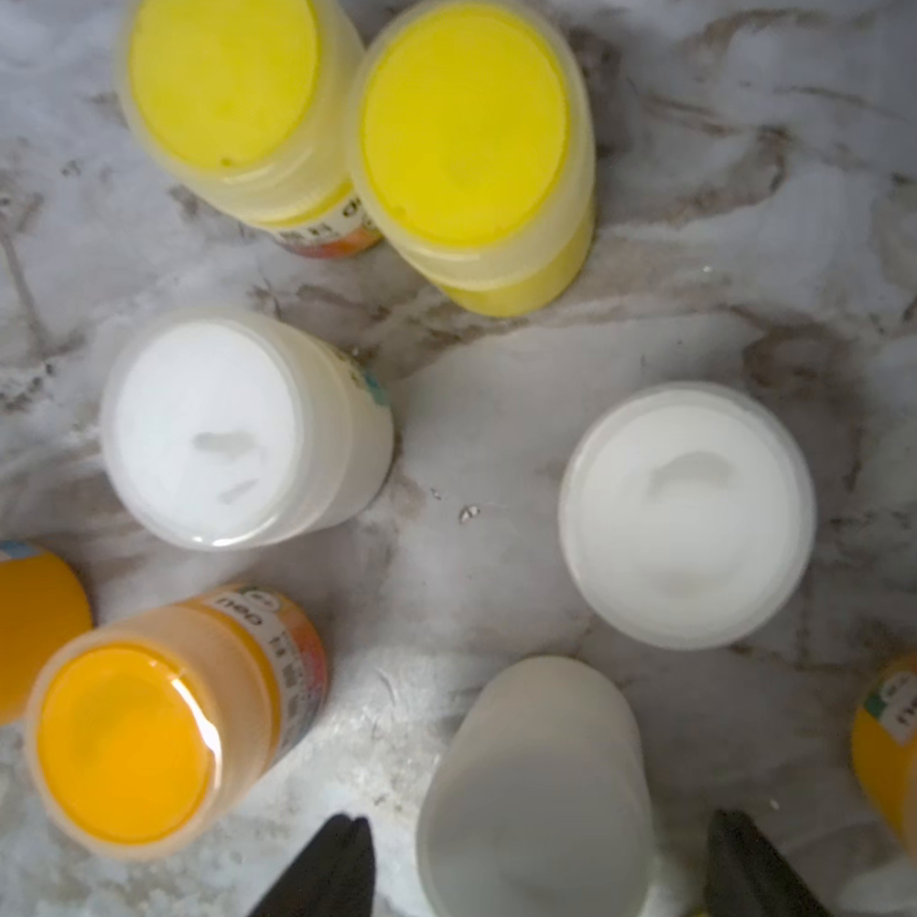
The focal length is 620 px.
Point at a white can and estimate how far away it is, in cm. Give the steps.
Location: (535, 765)
Edge pixels: (416, 826), (651, 807)
Apparent span = sqrt((651 - 416)**2 + (826 - 807)**2) = 236 px
True span ~ 3.4 cm
Distance from the camera = focal length * true span / apparent span = 620 * 3.4 / 236 = 8.9 cm
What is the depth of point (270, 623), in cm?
11.0
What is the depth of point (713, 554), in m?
0.081
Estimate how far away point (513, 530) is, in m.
0.118
